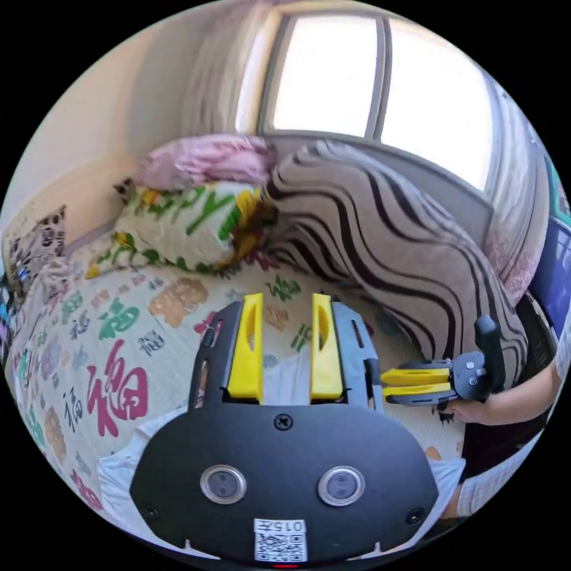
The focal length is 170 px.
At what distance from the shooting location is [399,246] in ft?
1.052

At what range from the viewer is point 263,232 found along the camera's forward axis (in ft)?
2.454

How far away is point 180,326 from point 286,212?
0.466 metres

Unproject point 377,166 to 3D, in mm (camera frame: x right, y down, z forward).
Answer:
(266, -368, 365)

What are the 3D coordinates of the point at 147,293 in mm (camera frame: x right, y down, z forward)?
(-515, 6, 482)

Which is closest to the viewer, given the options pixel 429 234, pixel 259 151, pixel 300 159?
pixel 429 234

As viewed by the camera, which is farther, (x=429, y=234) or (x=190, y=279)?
(x=190, y=279)

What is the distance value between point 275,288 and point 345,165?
1.520ft

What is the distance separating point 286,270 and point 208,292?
0.320 m

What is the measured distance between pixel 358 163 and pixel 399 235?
0.829 feet

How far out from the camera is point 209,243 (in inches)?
19.82

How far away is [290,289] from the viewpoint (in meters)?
0.609

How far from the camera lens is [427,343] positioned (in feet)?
0.993

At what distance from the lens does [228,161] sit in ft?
1.886

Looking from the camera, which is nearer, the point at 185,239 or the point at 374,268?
the point at 374,268

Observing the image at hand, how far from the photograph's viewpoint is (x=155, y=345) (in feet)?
1.169

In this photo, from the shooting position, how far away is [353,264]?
40.4cm

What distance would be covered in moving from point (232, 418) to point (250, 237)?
2.335ft

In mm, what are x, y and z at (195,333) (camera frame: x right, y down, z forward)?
(-255, 116, 412)

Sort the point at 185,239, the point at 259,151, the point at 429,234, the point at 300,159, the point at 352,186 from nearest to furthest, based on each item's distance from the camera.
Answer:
the point at 429,234 → the point at 352,186 → the point at 300,159 → the point at 185,239 → the point at 259,151

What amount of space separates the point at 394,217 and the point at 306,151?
0.364 metres

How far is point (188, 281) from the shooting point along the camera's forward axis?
562mm
